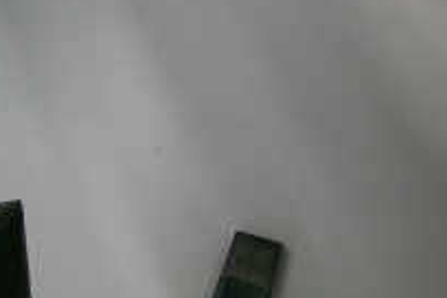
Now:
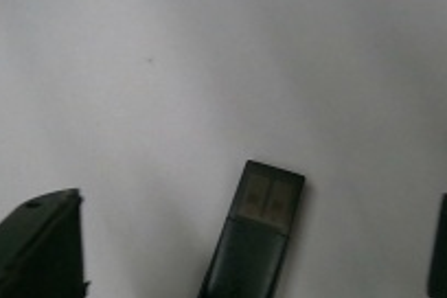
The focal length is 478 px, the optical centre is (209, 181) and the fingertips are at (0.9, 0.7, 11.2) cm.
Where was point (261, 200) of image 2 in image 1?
[247, 263]
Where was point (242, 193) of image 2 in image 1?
[232, 257]
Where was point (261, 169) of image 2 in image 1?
[247, 238]
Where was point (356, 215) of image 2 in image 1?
[325, 275]
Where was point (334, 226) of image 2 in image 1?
[307, 284]
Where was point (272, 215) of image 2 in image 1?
[256, 275]
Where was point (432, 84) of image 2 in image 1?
[384, 168]
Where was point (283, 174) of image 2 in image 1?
[264, 242]
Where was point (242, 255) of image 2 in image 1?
out of view
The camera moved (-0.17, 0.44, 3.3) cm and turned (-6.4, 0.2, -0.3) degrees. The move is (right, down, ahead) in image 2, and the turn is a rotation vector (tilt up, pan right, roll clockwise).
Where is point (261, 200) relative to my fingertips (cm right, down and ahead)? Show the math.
Match in image 1: (247, 263)
Lens distortion: small
Corrected for the turn = (247, 263) rotated by (6.4, -0.2, 0.3) degrees = (245, 209)
Shift in x = 245 − 261 = -16 px
Pixels from centre = 245 − 209 = 36 px
Depth = (focal length × move right − pixels from centre × move ahead) ÷ shift = (478 × (-0.17) − 36 × 3.3) ÷ (-16) = (-81.26 − 118.8) ÷ (-16) = -200.06 ÷ (-16) = 12.5 cm
Right of the camera = (x − centre x) × depth ÷ focal length = (261 − 209) × 12.5 ÷ 478 = 1.4 cm
Down from the camera = (y − centre y) × depth ÷ focal length = (200 − 181) × 12.5 ÷ 478 = 0.5 cm
From the fingertips = (right, down, depth) − fingertips = (1.4, 0.5, 12.5) − (0.9, 0.7, 11.2) = (0.5, -0.2, 1.3) cm
Between the fingers? maybe
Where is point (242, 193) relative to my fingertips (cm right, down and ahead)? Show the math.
Match in image 1: (232, 257)
Lens distortion: small
Corrected for the turn = (232, 257) rotated by (6.4, -0.2, 0.3) degrees = (230, 203)
Shift in x = 230 − 242 = -12 px
Pixels from centre = 230 − 209 = 21 px
Depth = (focal length × move right − pixels from centre × move ahead) ÷ shift = (478 × (-0.17) − 21 × 3.3) ÷ (-12) = (-81.26 − 69.3) ÷ (-12) = -150.56 ÷ (-12) = 12.5 cm
Right of the camera = (x − centre x) × depth ÷ focal length = (242 − 209) × 12.5 ÷ 478 = 0.9 cm
Down from the camera = (y − centre y) × depth ÷ focal length = (193 − 181) × 12.5 ÷ 478 = 0.3 cm
From the fingertips = (right, down, depth) − fingertips = (0.9, 0.3, 12.5) − (0.9, 0.7, 11.2) = (0.0, -0.4, 1.3) cm
Between the fingers? maybe
